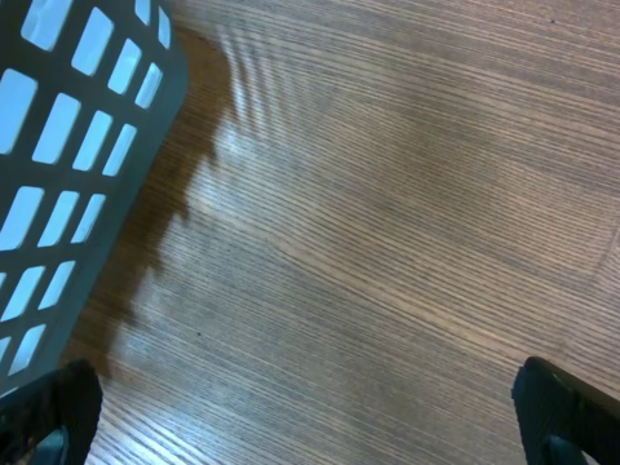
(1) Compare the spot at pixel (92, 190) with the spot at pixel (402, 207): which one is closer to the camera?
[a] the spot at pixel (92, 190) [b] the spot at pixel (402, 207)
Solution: a
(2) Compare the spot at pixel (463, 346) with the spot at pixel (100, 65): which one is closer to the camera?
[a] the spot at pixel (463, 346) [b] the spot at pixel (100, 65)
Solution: b
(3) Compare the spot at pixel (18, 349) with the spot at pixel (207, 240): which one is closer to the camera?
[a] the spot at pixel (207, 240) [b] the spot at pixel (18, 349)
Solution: b
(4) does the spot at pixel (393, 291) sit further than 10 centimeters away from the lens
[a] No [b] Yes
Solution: b
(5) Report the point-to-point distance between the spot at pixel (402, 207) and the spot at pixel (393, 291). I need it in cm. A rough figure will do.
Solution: 5 centimeters
